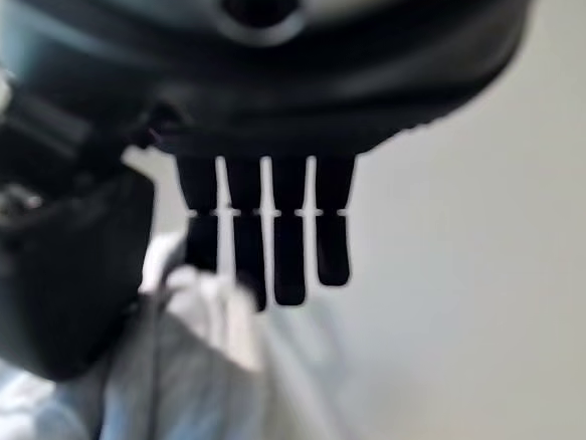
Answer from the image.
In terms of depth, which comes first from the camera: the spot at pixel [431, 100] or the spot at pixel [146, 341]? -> the spot at pixel [431, 100]
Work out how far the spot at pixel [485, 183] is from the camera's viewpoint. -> 45.8 centimeters
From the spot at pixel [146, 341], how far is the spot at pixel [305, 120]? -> 7.2 centimeters
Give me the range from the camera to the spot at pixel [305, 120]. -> 6.1 centimeters
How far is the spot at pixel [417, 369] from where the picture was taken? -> 43.0 centimeters
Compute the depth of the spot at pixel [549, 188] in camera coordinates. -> 42.3 centimeters
